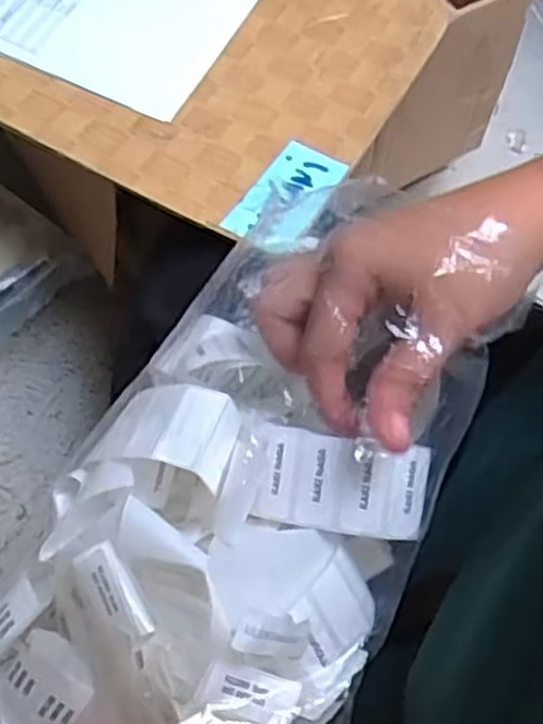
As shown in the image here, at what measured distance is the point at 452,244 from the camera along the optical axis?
276 mm

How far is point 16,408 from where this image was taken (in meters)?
0.590

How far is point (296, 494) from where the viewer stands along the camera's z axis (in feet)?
1.008

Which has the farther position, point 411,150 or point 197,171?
point 411,150

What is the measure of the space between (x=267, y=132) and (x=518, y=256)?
0.217 meters

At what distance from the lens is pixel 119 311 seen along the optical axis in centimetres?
62.6

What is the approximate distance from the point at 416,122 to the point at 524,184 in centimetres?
29.1

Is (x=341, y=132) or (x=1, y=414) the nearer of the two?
(x=341, y=132)

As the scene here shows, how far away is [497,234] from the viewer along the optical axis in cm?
28.0

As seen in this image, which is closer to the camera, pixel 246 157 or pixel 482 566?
pixel 482 566

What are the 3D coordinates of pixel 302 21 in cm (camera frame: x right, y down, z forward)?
(1.9, -21.2, 50.1)

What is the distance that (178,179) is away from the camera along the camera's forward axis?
1.419ft

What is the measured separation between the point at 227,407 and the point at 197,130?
0.675ft

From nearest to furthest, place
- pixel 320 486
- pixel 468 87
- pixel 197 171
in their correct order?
pixel 320 486
pixel 197 171
pixel 468 87

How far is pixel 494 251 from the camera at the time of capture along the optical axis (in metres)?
0.278

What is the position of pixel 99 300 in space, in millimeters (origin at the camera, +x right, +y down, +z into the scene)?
(-134, -48, 623)

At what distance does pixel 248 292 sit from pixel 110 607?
0.584ft

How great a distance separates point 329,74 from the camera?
1.580 feet

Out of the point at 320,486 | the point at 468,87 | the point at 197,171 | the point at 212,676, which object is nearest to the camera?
the point at 212,676

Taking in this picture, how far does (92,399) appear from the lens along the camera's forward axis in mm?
609

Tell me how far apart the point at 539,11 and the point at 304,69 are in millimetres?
426

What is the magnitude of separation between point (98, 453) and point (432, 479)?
0.134 meters

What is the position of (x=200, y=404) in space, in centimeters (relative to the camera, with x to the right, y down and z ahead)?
(-2.8, 1.7, 31.5)
